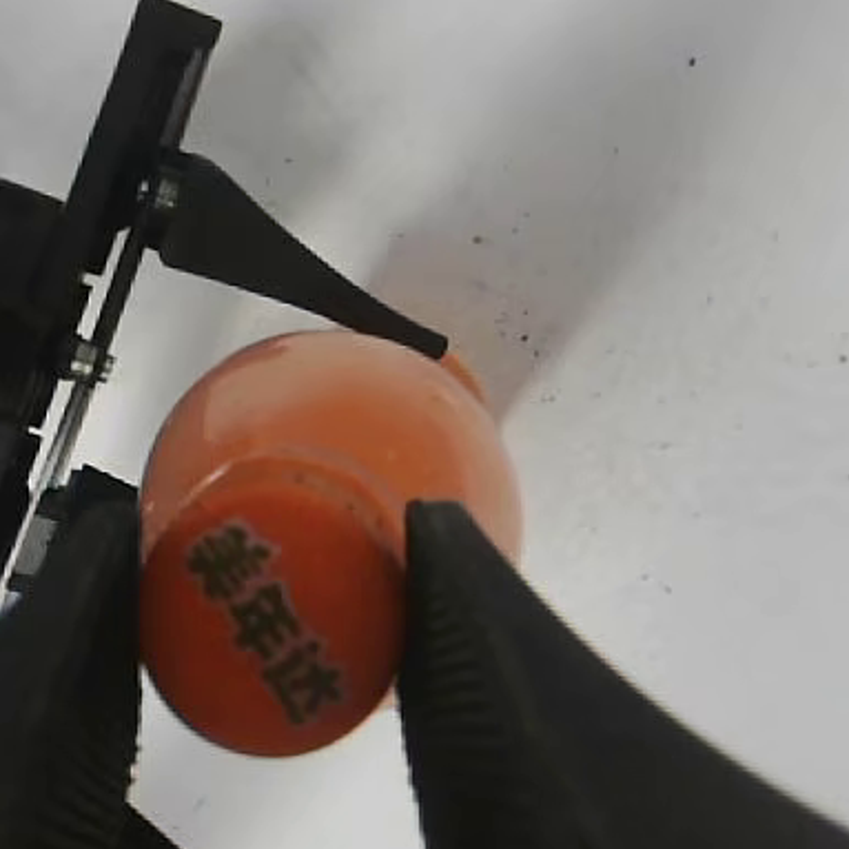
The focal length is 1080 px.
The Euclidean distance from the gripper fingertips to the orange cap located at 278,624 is 0.8 cm.
